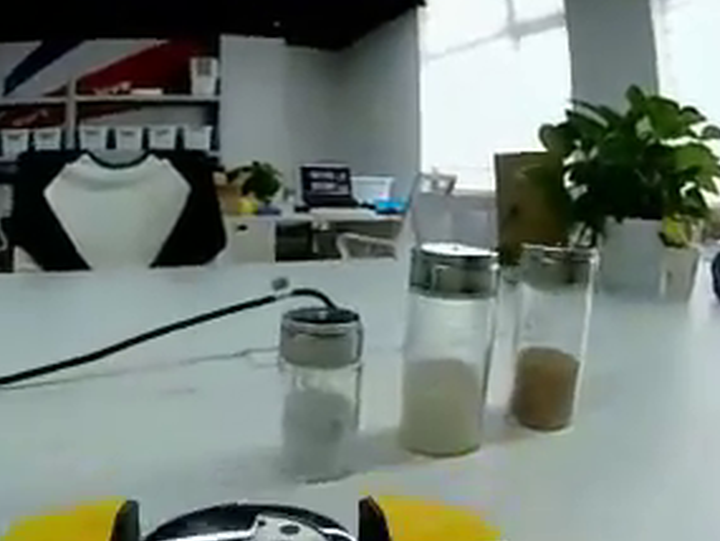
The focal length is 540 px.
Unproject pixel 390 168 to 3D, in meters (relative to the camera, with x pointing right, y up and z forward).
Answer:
(0.294, 0.936, 4.842)

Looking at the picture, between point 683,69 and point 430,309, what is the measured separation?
265.7 cm

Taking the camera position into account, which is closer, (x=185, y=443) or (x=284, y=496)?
(x=284, y=496)

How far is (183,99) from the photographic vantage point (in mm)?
4627

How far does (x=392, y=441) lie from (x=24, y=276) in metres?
0.81

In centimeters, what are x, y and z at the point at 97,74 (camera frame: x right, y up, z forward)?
(-246.5, 192.3, 441.2)

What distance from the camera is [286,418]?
0.890 ft

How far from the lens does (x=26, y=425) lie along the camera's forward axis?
28.8 cm

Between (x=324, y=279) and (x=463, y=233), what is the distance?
42.57 inches

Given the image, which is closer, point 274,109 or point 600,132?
point 600,132

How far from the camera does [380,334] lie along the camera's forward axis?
0.58 metres

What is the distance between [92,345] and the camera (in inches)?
18.64

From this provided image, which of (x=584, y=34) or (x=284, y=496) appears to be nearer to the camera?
(x=284, y=496)

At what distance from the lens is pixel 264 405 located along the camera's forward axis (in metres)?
0.37

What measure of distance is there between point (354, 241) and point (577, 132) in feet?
5.97

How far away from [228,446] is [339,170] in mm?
3239

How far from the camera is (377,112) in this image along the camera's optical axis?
16.260ft

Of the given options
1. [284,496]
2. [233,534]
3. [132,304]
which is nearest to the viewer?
[233,534]

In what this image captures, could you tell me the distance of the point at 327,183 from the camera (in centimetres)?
340.3

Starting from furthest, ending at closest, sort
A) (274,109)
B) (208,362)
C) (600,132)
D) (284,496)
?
(274,109)
(600,132)
(208,362)
(284,496)

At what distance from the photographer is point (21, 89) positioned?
4.09 m

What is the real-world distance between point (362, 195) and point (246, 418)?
3.33 meters

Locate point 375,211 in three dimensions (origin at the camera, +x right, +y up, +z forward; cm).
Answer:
(10.1, 37.7, 338.2)
